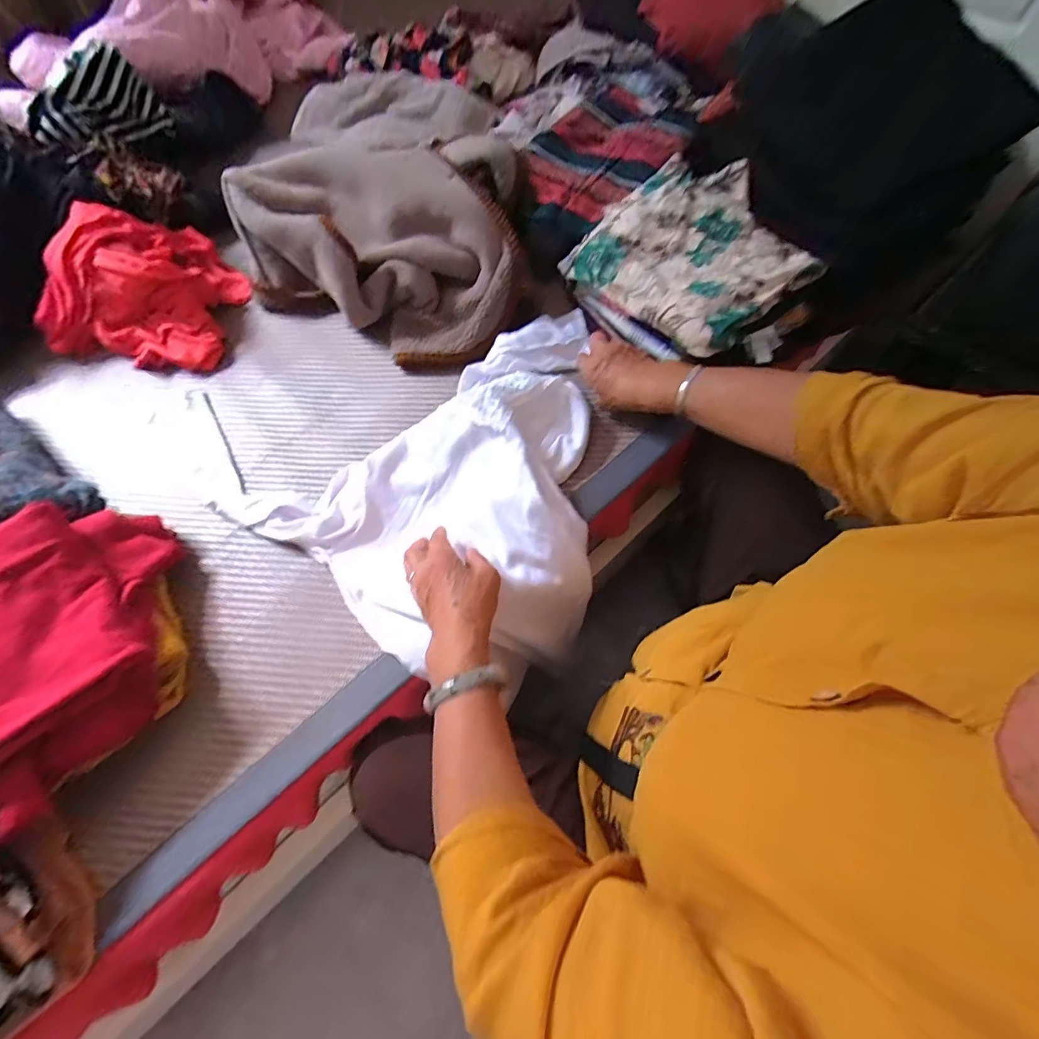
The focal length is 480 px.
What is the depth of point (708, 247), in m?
0.55
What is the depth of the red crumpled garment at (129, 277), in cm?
68.6
